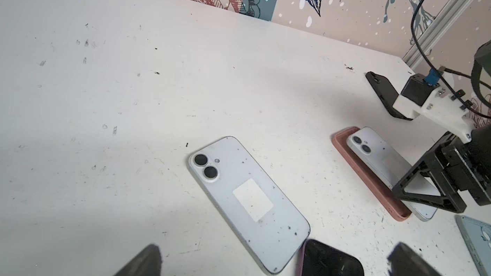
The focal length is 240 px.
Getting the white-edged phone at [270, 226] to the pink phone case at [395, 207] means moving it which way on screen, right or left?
right
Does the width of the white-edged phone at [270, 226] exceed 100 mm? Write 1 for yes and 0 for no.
0
